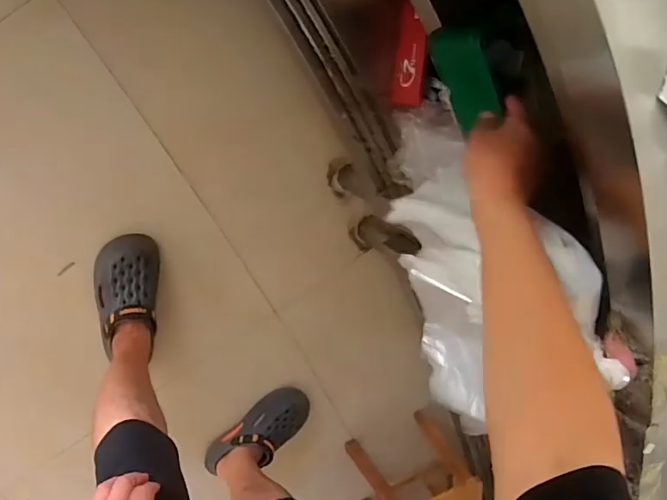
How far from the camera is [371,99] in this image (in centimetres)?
84.3

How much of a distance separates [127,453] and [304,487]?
0.75 metres

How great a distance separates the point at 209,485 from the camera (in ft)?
3.58

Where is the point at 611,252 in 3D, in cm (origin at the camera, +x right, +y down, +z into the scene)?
(22.7, -0.8, 38.9)

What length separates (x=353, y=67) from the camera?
814 millimetres

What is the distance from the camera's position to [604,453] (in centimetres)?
29.6

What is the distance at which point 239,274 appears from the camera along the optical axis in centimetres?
105.0

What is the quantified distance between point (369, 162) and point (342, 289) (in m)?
0.35

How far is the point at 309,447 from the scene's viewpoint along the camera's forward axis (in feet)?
4.02

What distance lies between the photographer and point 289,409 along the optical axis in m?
1.13

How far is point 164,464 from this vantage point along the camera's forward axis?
2.058 ft

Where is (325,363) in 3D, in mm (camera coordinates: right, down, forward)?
(-17, 253, 1178)

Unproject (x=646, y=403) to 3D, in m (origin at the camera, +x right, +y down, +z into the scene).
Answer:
(0.307, 0.124, 0.428)

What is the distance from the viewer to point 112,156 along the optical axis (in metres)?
0.89

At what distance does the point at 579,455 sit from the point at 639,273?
0.15 metres
